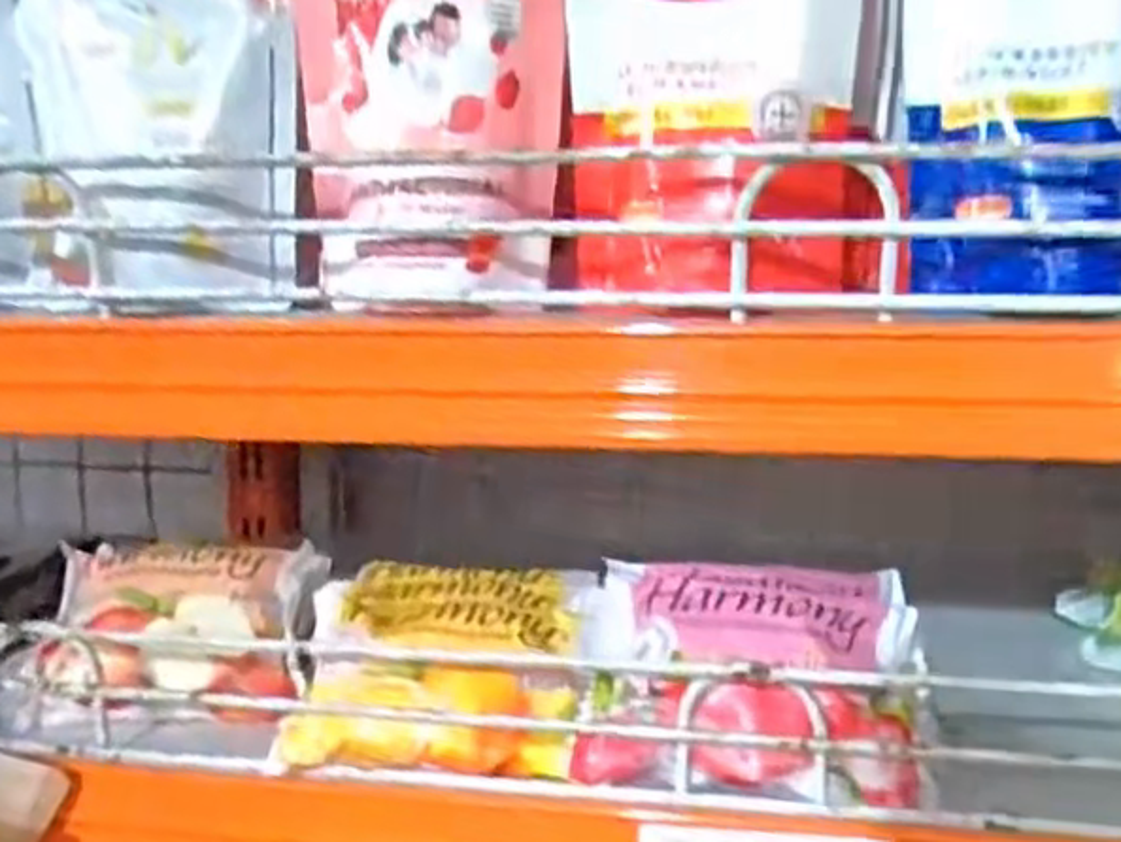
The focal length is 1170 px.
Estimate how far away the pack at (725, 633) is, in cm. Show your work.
Edges: (580, 640), (926, 669)
True size ≈ 11.3 cm
Size in pixels = sqrt((926 - 580)^2 + (669 - 640)^2) = 347 px
Distance = focal length * true size / size in pixels = 1170 * 11.3 / 347 = 38.1 cm
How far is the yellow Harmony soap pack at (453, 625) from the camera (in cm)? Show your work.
Edges: (270, 761), (594, 574)
True size ≈ 13.3 cm
Size in pixels = sqrt((594 - 270)^2 + (761 - 574)^2) = 374 px
Distance = focal length * true size / size in pixels = 1170 * 13.3 / 374 = 41.6 cm
